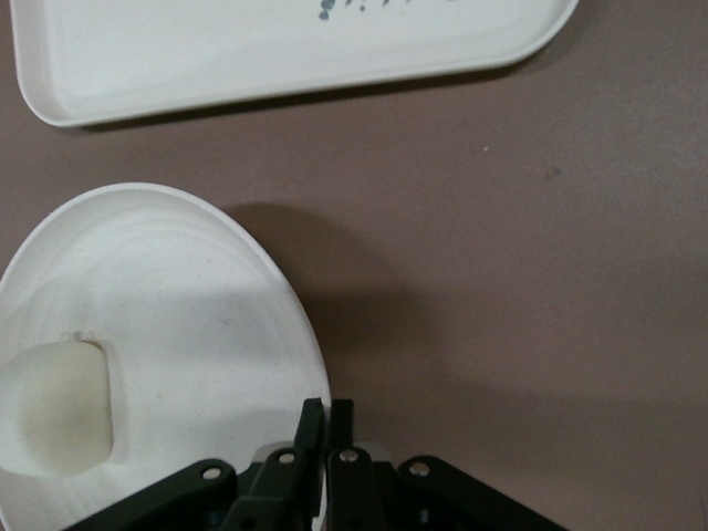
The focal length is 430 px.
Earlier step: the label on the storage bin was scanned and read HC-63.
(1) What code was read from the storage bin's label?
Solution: The storage bin's label read HC-63.
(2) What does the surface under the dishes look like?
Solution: It is a plain, smooth brownish surface.
(3) Could you estimate how much farther the surface at (x=55, y=86) is from the camera than the surface at (x=56, y=305) (cm)?
Solution: 4.6
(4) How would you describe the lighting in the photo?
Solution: The lighting is rather dim, with soft shadows falling on the surface.
(5) How far away from the viewer does the bun at pixel (x=53, y=408) sit (cm)?
Solution: 18.4
(6) From this vantage point, how far off is the surface at (x=124, y=512) (cm)?
Solution: 9.5
(7) The surface at (x=17, y=142) is it farther from camera than the plate at pixel (x=188, y=299)?
Solution: Yes.
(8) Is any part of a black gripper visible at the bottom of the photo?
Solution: Yes, black gripper fingers are visible at the bottom.
